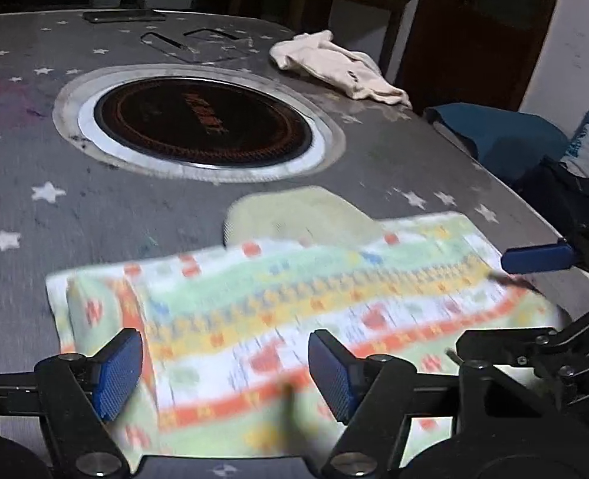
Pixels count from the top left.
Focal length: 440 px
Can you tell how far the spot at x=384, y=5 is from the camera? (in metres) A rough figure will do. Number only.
2.24

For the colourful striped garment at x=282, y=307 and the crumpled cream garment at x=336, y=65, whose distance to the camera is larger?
crumpled cream garment

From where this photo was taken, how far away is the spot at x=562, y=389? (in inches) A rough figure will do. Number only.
6

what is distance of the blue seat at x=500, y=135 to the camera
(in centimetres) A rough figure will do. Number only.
121

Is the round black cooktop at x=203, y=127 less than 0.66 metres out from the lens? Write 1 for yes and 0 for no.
1

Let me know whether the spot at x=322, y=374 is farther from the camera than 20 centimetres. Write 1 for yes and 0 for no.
0

